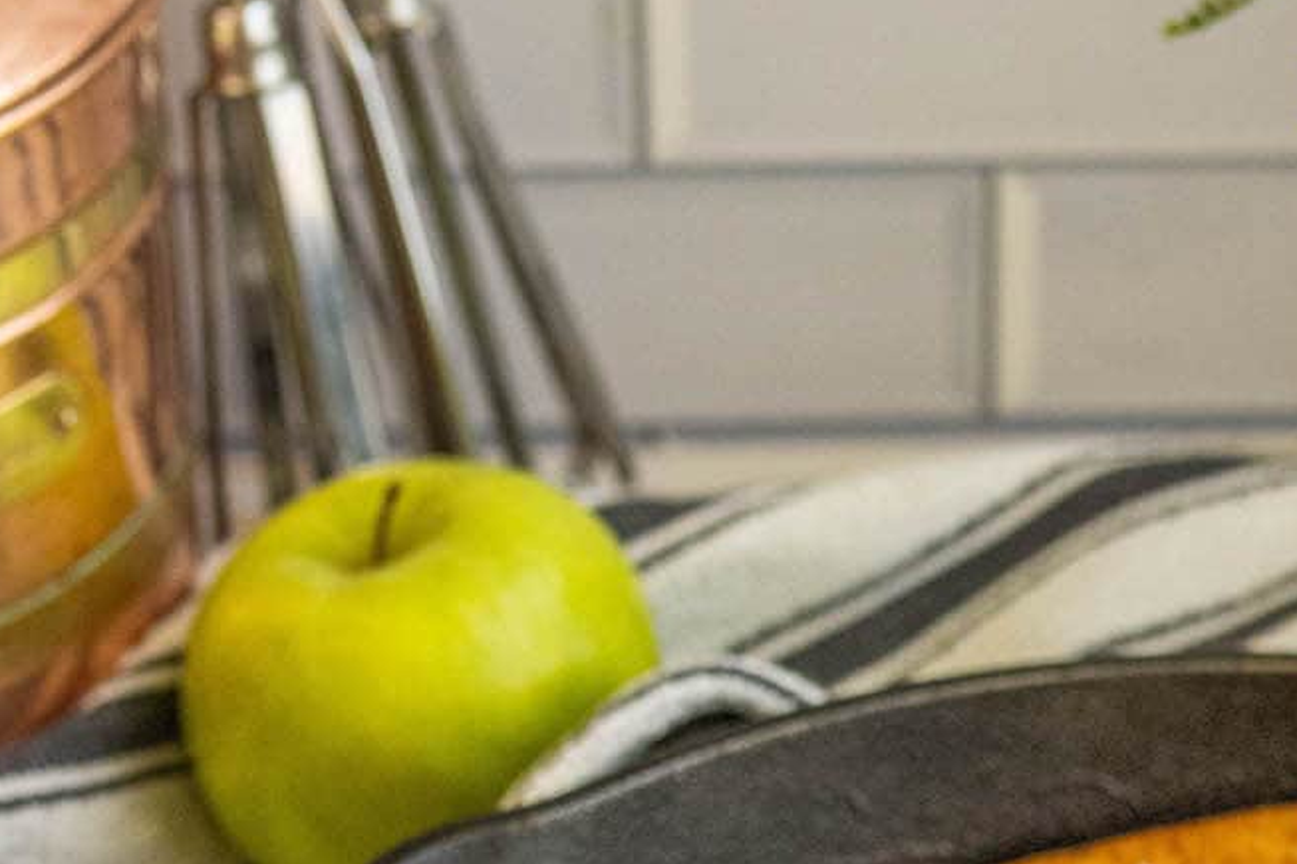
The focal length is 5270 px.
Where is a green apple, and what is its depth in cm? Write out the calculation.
Position in the image: (398, 660)
Opposite edges: (205, 795), (598, 521)
Span in the image = sqrt((598 - 205)^2 + (795 - 521)^2) = 479 px
Actual span ≈ 7.8 cm
Depth = focal length * actual span / span in the image = 5270 * 7.8 / 479 = 85.8 cm
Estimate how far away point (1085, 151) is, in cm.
99.1
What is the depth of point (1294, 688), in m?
0.844
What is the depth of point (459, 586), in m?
0.851
